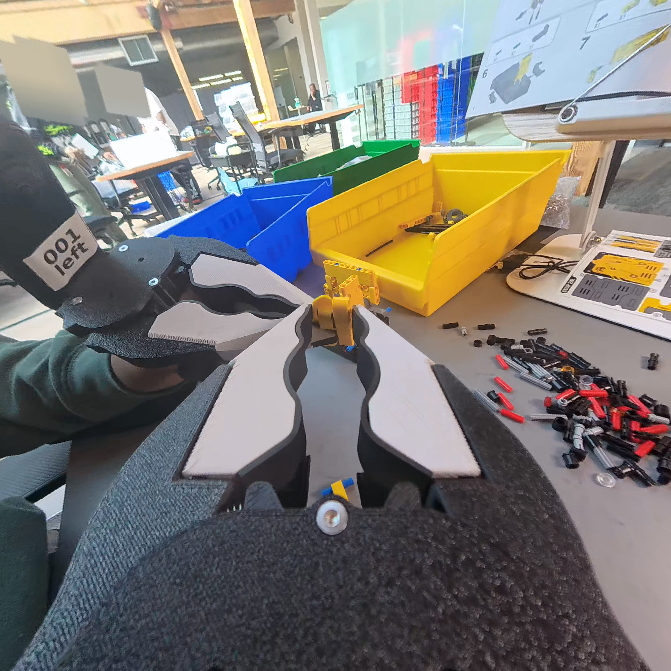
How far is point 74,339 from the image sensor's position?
234 millimetres

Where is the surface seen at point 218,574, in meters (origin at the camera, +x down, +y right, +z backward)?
(0.038, -0.018, -0.045)

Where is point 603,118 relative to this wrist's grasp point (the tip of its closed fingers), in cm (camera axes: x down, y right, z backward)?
(-15.5, 21.0, -6.8)

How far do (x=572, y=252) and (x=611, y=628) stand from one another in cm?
44.0

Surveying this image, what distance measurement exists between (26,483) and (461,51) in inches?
200.30

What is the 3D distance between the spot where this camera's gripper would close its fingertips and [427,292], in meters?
0.17

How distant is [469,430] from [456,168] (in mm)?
535

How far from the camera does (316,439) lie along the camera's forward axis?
0.786 feet

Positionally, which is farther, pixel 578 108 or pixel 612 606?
pixel 578 108

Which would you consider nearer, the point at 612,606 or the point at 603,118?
the point at 612,606

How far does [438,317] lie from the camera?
1.073 ft

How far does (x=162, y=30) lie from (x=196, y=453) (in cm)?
755.7

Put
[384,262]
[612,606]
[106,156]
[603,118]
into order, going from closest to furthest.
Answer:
[612,606], [603,118], [384,262], [106,156]

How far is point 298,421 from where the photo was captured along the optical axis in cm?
7.5

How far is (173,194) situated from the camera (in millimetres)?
3667

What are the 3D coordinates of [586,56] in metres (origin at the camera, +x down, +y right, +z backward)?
(-0.223, 0.200, -0.225)

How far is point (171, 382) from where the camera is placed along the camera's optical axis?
224 millimetres

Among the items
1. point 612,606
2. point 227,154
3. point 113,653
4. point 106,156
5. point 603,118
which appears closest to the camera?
point 113,653

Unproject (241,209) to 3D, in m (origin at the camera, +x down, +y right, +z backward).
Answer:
(-0.264, -0.197, -0.590)

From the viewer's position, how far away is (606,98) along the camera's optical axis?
22.1 cm

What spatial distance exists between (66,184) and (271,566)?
106.18 inches

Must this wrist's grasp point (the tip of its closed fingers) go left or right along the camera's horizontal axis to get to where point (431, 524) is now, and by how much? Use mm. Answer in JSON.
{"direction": "right", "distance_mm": 17}

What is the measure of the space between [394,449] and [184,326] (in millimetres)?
135

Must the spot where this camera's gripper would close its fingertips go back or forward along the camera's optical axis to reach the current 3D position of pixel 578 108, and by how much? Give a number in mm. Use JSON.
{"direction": "forward", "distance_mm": 78}

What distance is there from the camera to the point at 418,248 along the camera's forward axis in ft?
1.49

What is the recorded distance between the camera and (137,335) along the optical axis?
15.4 cm

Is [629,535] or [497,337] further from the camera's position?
[497,337]
